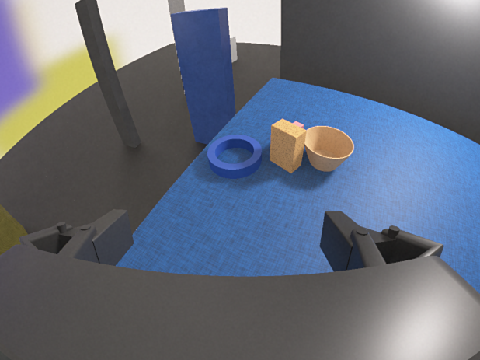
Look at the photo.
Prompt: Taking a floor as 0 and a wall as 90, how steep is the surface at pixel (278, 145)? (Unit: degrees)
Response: 90

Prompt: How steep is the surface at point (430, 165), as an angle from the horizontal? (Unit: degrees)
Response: 0

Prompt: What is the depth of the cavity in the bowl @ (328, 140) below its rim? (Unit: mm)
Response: 47

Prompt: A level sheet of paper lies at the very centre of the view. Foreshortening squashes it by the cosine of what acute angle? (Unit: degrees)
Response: 43

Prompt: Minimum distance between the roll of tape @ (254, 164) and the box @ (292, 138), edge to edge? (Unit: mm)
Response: 16

